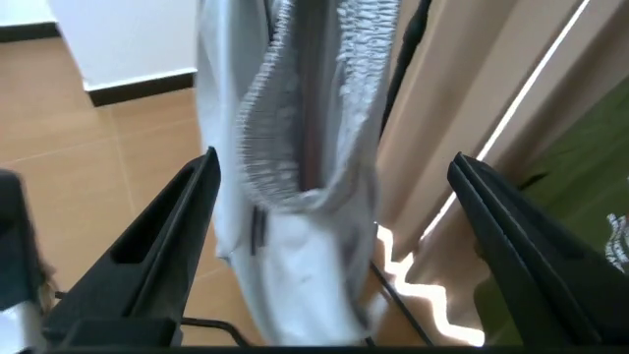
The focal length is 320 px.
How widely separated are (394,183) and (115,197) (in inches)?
41.46

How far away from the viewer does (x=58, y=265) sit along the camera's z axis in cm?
103.6

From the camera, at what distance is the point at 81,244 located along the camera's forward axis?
109.3cm

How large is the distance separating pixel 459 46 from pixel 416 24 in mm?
127

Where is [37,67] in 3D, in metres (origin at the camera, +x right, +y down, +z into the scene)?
(-1.510, -0.604, 1.725)

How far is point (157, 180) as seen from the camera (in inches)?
50.97

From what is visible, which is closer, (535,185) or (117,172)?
(535,185)

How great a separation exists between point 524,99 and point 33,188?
1.629 m

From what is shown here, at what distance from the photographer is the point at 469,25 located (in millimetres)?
642

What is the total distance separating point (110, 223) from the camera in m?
1.157

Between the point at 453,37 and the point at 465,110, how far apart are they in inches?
6.26

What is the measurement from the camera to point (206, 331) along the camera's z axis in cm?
94.4

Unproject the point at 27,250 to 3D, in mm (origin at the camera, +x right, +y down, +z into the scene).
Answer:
(-314, 80, 345)

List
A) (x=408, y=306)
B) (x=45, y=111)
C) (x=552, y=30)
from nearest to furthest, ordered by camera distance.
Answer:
(x=552, y=30) < (x=408, y=306) < (x=45, y=111)

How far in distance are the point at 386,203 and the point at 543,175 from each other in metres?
0.603

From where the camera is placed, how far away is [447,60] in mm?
717

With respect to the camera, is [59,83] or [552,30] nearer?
[552,30]

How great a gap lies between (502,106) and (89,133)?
161.2 centimetres

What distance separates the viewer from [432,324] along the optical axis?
0.979m

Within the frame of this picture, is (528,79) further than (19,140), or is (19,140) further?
(19,140)

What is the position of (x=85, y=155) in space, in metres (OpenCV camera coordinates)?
(-0.977, -0.092, 1.351)

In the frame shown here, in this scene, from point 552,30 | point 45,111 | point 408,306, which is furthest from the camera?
point 45,111

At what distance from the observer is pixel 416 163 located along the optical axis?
92.0 cm
